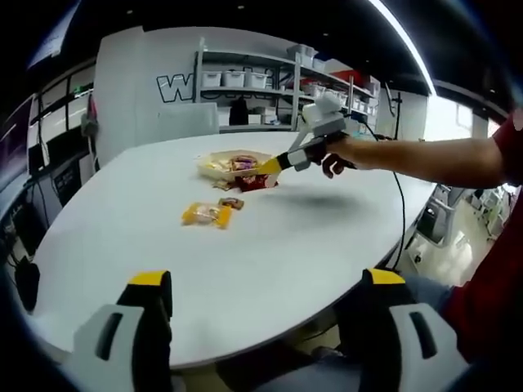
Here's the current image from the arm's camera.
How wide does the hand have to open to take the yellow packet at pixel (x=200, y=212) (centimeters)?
My estimate is 3.3 cm.

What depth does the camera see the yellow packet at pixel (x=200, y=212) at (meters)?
Its depth is about 0.248 m.

